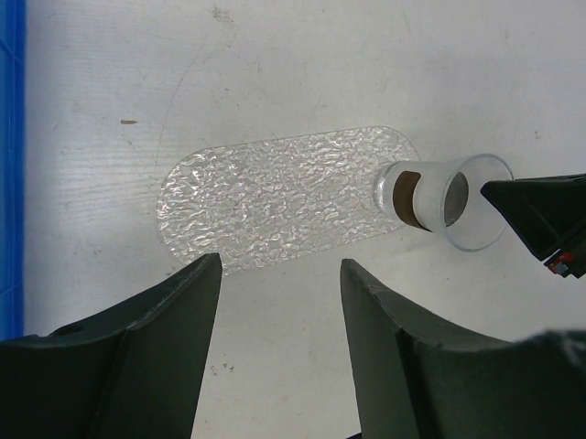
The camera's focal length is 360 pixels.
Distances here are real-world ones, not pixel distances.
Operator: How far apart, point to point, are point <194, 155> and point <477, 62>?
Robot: ~373 mm.
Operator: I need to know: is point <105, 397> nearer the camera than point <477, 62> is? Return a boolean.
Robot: True
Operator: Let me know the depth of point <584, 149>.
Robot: ~540 mm.
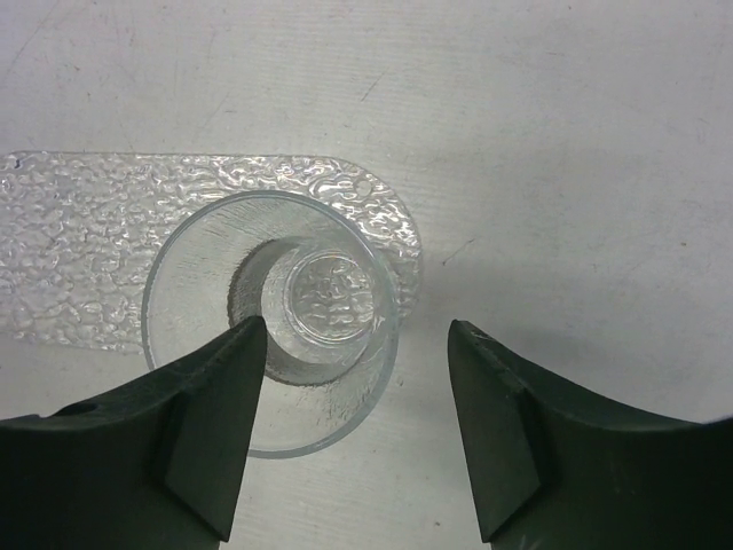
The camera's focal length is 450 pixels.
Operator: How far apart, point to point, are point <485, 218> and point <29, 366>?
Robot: ~288 mm.
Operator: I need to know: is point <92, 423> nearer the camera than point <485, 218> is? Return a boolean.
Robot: True
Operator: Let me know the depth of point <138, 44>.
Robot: ~260 mm.
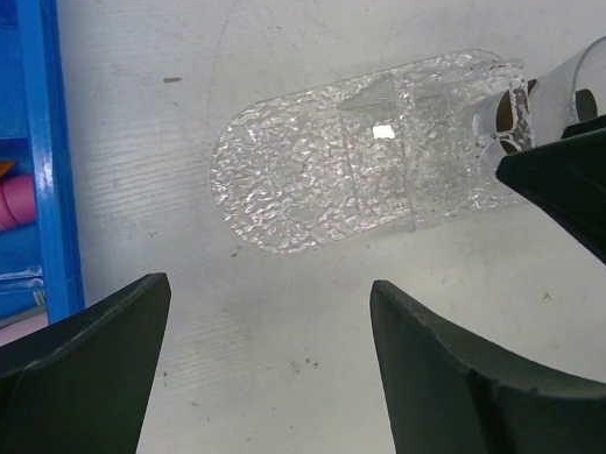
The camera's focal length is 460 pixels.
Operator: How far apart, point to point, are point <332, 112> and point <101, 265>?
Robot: ~204 mm.
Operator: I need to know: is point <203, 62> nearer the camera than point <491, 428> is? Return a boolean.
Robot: False
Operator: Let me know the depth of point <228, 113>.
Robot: ~333 mm.
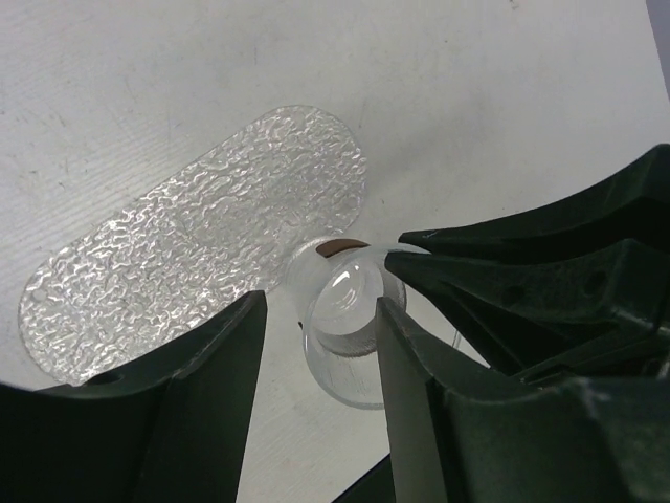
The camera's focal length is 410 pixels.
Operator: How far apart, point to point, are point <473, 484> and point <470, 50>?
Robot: ~413 mm.
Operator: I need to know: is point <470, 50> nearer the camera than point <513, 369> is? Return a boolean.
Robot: False
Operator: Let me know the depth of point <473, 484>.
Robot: ~54 mm.
